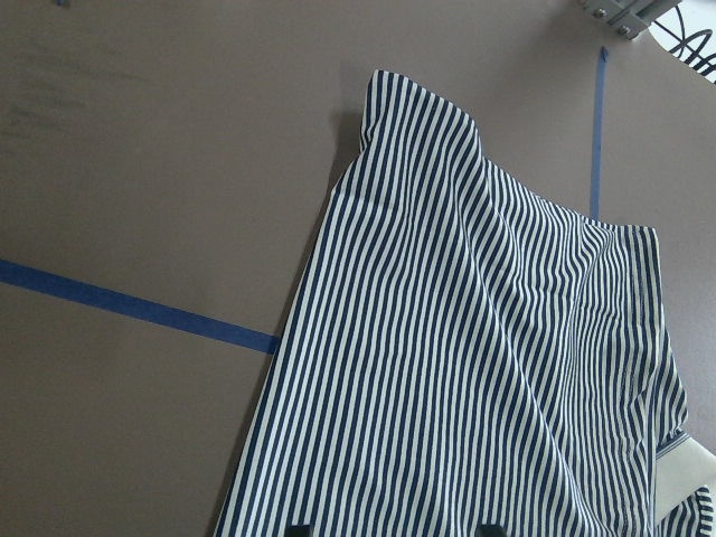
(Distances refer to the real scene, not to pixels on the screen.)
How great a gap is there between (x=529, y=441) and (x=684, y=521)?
0.519ft

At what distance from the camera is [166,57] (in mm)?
297

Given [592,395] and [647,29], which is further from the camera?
[647,29]

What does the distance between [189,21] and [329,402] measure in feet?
0.778

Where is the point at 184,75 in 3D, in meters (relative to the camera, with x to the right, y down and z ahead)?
(-0.100, -0.113, 0.299)

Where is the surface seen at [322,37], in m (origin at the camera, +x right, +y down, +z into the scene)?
(-0.024, -0.157, 0.349)

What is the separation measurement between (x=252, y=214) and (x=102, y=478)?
0.152 m

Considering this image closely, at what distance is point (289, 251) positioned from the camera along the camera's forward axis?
302 millimetres

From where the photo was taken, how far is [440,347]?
32.5 cm

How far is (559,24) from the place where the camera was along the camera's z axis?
465 mm

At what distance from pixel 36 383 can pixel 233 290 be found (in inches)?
3.93

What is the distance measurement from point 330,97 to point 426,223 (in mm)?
103

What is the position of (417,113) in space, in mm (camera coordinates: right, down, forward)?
(38, -101, 332)

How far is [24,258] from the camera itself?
0.798 feet

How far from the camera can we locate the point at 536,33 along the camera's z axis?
448mm

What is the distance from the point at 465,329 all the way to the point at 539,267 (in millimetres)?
82

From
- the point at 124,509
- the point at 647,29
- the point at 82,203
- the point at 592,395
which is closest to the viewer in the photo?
the point at 124,509

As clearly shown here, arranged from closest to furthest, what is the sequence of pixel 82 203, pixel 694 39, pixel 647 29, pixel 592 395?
1. pixel 82 203
2. pixel 592 395
3. pixel 647 29
4. pixel 694 39

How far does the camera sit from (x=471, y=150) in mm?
338

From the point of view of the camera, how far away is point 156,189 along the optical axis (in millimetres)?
278

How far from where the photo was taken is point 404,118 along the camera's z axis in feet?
1.077

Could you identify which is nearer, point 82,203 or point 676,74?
point 82,203

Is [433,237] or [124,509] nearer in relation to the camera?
[124,509]
